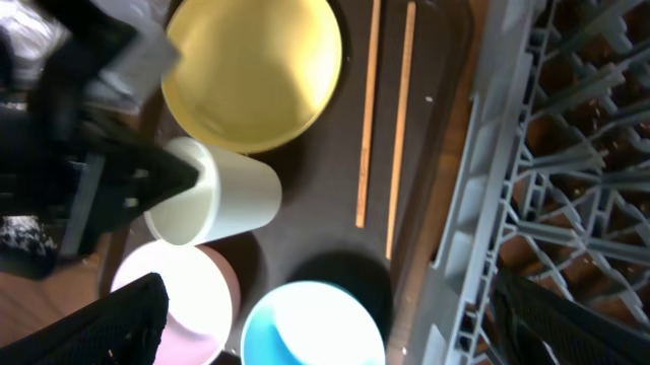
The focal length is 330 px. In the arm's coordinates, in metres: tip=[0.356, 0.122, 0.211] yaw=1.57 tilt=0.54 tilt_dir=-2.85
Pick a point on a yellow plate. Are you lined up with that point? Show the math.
Yellow plate: pixel (249, 84)
Where the gripper would land: (362, 237)
Offset right in the picture: about -0.113 m
Offset up in the picture: about 0.152 m
Picture right, in the arm's axes = (cos(yaw), sin(yaw)) = (cos(1.57), sin(1.57)) = (0.001, 1.000)
Picture up, in the arm's axes = (-sin(yaw), cos(yaw)) = (-1.000, 0.001)
Move = offset right * picture right + offset up * picture up = -0.113 * (0.001, 1.000) + 0.152 * (-1.000, 0.001) = (-0.152, -0.113) m
Target = tip + move = (0.356, 0.122) + (-0.152, -0.113) = (0.204, 0.009) m
Distance to move = sqrt((-0.152)^2 + (-0.113)^2) = 0.189 m
Lined up (within 0.02 m)? 0.189 >= 0.02, so no
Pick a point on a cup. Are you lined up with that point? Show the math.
Cup: pixel (208, 218)
Where the gripper would land: (362, 237)
Offset right in the picture: about -0.095 m
Offset up in the picture: about 0.020 m
Picture right, in the arm's axes = (cos(yaw), sin(yaw)) = (cos(1.57), sin(1.57)) = (0.001, 1.000)
Picture up, in the arm's axes = (-sin(yaw), cos(yaw)) = (-1.000, 0.001)
Move = offset right * picture right + offset up * picture up = -0.095 * (0.001, 1.000) + 0.020 * (-1.000, 0.001) = (-0.020, -0.095) m
Target = tip + move = (0.356, 0.122) + (-0.020, -0.095) = (0.336, 0.027) m
Distance to move = sqrt((-0.020)^2 + (-0.095)^2) = 0.097 m
Lined up (within 0.02 m)? 0.097 >= 0.02, so no
